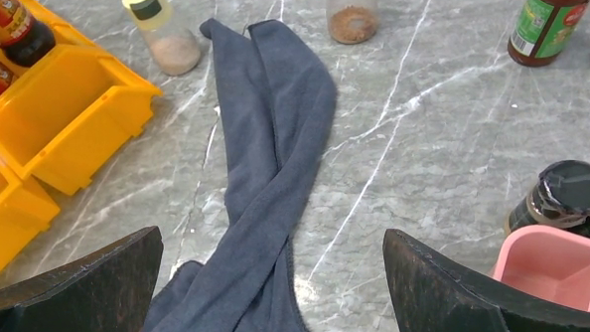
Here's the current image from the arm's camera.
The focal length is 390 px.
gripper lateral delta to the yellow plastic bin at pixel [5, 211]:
left by 29.1 centimetres
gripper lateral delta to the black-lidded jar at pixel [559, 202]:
right by 19.1 centimetres
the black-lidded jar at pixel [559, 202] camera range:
26.0 centimetres
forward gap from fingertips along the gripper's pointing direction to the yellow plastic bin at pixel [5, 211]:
16.1 centimetres
